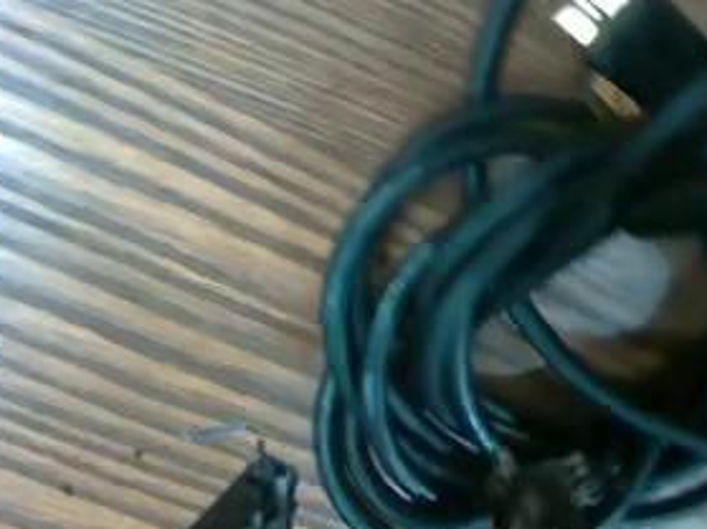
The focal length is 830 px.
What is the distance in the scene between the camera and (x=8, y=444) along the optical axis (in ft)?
0.591

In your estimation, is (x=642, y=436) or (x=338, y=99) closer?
(x=338, y=99)

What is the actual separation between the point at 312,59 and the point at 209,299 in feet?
0.177

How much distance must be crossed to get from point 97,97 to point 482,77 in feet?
0.241

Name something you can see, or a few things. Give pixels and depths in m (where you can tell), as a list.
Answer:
- silver-tipped plug (604, 6): 0.157 m
- cables (662, 287)

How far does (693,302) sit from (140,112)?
127 mm

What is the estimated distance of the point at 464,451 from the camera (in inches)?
6.95

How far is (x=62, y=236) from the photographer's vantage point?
0.164 meters

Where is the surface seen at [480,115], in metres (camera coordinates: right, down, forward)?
(0.025, -0.030, 0.160)

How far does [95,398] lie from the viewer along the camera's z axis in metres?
0.178

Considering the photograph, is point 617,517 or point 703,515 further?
point 703,515

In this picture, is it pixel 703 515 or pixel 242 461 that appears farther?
pixel 703 515

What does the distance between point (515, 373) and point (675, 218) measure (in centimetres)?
5.2

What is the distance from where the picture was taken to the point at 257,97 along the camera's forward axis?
0.158 metres

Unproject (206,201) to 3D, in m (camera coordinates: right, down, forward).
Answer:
(-0.029, -0.013, 0.164)

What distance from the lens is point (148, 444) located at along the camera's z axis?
184 mm

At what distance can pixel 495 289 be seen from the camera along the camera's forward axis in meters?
0.162

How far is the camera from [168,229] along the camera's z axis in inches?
6.52
